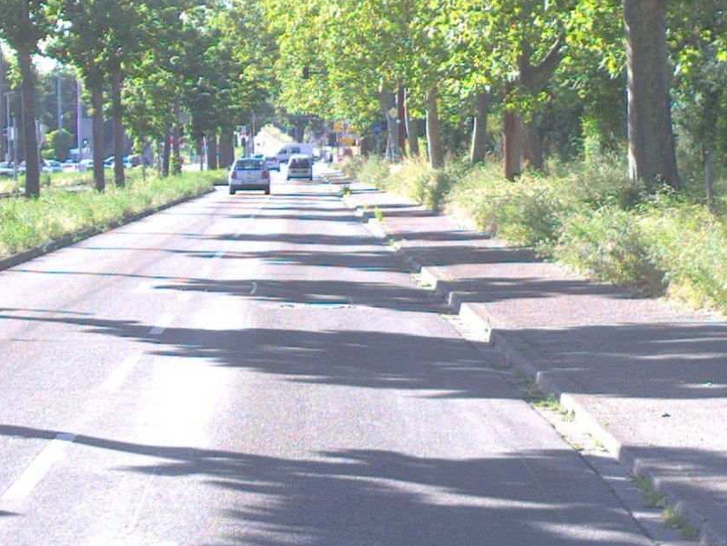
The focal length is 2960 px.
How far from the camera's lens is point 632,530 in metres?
11.8

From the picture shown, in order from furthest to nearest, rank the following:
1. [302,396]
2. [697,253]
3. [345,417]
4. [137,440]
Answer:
[697,253] > [302,396] > [345,417] > [137,440]

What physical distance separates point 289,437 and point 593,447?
5.49ft

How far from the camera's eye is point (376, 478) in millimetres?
13649

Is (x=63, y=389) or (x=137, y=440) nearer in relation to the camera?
(x=137, y=440)

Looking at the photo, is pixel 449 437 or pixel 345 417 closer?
pixel 449 437

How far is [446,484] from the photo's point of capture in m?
13.5

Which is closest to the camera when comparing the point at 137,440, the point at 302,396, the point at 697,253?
the point at 137,440

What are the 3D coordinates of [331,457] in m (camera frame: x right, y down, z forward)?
(-0.16, 0.90, 14.61)

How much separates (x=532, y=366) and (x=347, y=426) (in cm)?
496

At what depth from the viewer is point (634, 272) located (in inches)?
1210

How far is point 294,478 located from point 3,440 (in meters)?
2.53

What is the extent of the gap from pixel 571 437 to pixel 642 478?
191 cm

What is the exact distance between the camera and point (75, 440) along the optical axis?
15.5 meters

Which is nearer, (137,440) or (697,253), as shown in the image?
(137,440)

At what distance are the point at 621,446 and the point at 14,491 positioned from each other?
346 cm

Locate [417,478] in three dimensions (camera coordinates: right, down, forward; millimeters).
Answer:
(248, 936, 13677)

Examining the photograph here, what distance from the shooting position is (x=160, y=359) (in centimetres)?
2165

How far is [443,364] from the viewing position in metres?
21.4

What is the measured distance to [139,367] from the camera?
2067cm

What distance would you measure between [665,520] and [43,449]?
13.4ft

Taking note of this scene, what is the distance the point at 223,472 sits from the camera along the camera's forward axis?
14.0m

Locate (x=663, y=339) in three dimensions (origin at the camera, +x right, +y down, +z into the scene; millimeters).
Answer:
(2240, 491, 22181)
